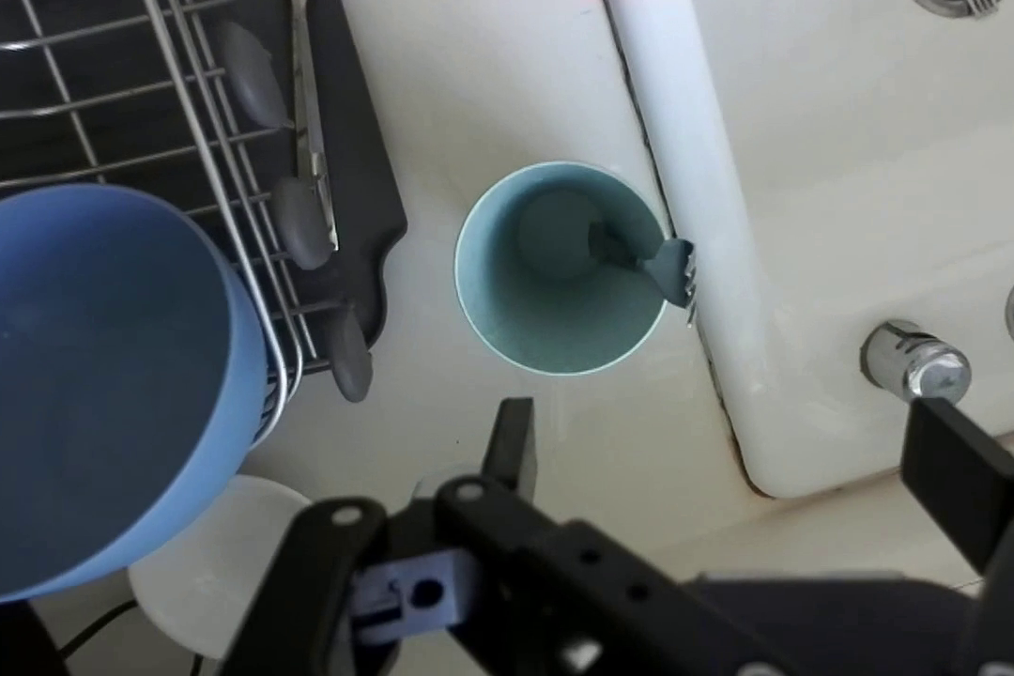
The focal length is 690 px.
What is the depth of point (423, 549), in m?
0.111
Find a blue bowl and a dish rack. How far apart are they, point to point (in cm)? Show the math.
Blue bowl: pixel (126, 350), depth ≈ 33.7 cm
Dish rack: pixel (118, 148), depth ≈ 34.4 cm
Gap in the image plane ≈ 10.1 cm
Depth gap = 34.4 − 33.7 = 0.7 cm
Total distance = √(gap in the image plane² + depth gap²) = √(10.1² + 0.7²) = 10.1 cm
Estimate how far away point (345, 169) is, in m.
0.380
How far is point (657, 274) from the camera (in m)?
0.308
